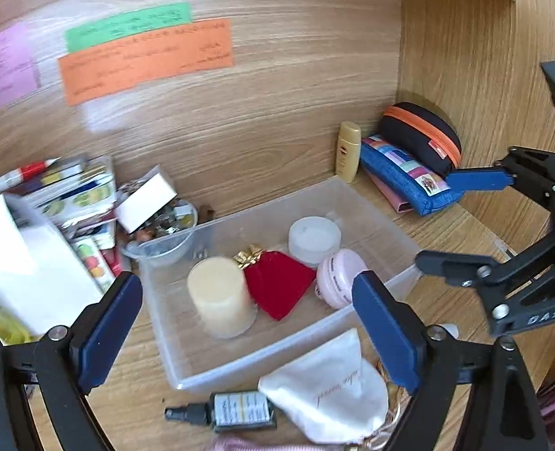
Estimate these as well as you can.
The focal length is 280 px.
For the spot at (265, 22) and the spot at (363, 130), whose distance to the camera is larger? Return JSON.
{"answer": "spot at (363, 130)"}
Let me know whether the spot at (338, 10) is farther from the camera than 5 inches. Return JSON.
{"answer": true}
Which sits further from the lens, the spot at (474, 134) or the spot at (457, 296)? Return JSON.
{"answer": "spot at (474, 134)"}
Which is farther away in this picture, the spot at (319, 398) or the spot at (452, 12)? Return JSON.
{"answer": "spot at (452, 12)"}
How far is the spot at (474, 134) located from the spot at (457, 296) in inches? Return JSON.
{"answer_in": 9.7}
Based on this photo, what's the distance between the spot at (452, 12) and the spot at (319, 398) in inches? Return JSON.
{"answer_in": 20.1}
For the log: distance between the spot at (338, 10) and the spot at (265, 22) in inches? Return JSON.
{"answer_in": 4.9}
